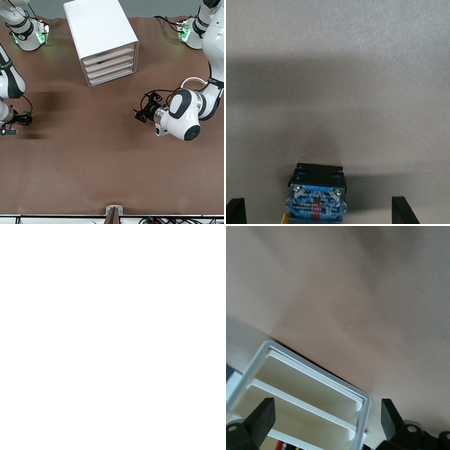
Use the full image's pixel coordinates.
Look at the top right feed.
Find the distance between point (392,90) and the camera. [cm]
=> 15.3 cm
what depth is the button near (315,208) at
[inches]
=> 5.5 in
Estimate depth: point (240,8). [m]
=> 0.140 m
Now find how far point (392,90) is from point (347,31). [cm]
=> 4.5 cm
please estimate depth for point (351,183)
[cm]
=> 16.8 cm
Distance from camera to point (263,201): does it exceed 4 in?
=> yes
